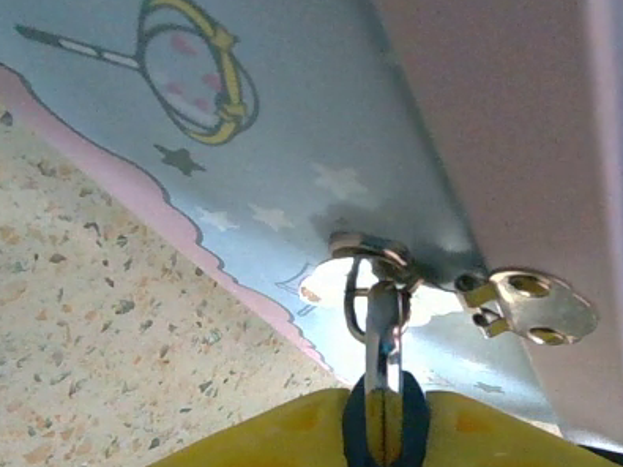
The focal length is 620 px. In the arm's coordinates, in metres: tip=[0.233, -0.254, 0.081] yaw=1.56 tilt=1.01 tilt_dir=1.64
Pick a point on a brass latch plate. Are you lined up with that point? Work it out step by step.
Brass latch plate: pixel (529, 302)
Spot straight below the gripper: (105, 291)
Gap right in the image: about 0.009 m
Gap up in the image: about 0.023 m
Image right, in the arm's axes = (cos(yaw), sin(yaw)) = (cos(1.56), sin(1.56)) = (0.011, 1.000)
Image up, in the arm's axes = (-sin(yaw), cos(yaw)) = (-1.000, 0.011)
Move = gap right * image right + gap up * image up = 0.009 * (0.011, 1.000) + 0.023 * (-1.000, 0.011) = (-0.023, 0.009) m
Goal = tip + move = (0.233, -0.254) + (-0.023, 0.009) = (0.210, -0.245) m
Length of the move = sqrt((-0.023)^2 + 0.009^2) = 0.025 m
Lined up (within 0.02 m)? 0.025 >= 0.02, so no
